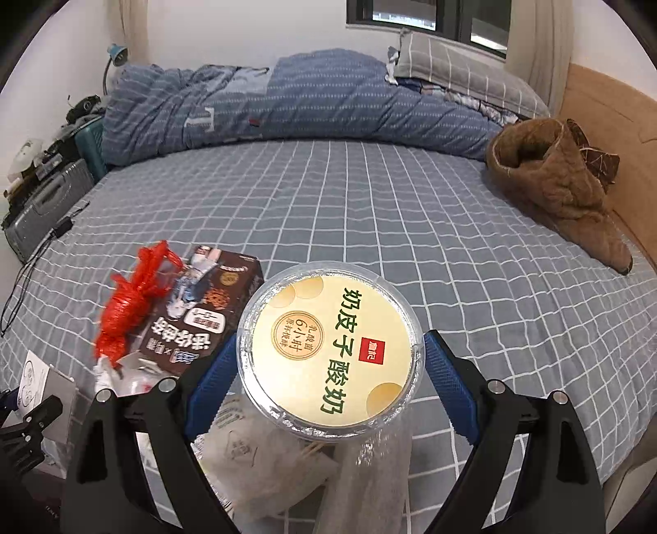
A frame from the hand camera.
Question: the surface at (231, 118) or the surface at (184, 354) nearer to camera
Answer: the surface at (184, 354)

Question: Which of the surface at (224, 324) and the surface at (345, 54) is at the greater distance from the camera?
Answer: the surface at (345, 54)

Question: How far is the surface at (342, 341) from me, looking through this camera, in centimeters?
Answer: 10.1 centimetres

Question: For this image, is the surface at (271, 263) less than 70 centimetres away from the camera?
Answer: yes

Question: Let me know the depth of the surface at (504, 94). In centimeters, please.
Answer: 57.9 centimetres

Question: Give me the direct distance from the surface at (271, 263) to the surface at (342, 341). In centimeters, please.
Answer: 25.2 centimetres

